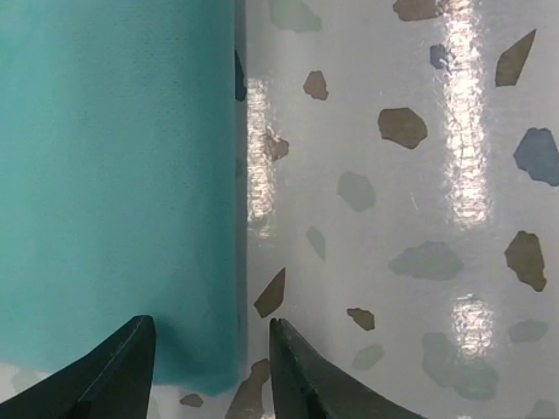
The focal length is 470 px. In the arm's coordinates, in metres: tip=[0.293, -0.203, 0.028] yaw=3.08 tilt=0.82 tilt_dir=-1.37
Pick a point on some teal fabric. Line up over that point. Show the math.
Teal fabric: at (39, 105)
Going straight down, the gripper lands at: (219, 321)
Offset right in the picture ≈ -0.061 m
Offset up in the picture ≈ 0.071 m
Picture right, in the arm's axes = (cos(yaw), sin(yaw)) = (cos(3.08), sin(3.08)) = (-0.998, 0.062)
Picture up, in the arm's axes = (-sin(yaw), cos(yaw)) = (-0.062, -0.998)
Move = offset right × picture right + offset up × picture up = -0.061 × (-0.998, 0.062) + 0.071 × (-0.062, -0.998) = (0.056, -0.075) m
New position = tip + move = (0.293, -0.203) + (0.056, -0.075) = (0.349, -0.278) m
Length of the move = √(0.056² + (-0.075)²) = 0.094 m
Lined up before moving (within 0.02 m)? 0.094 ≥ 0.02, so no
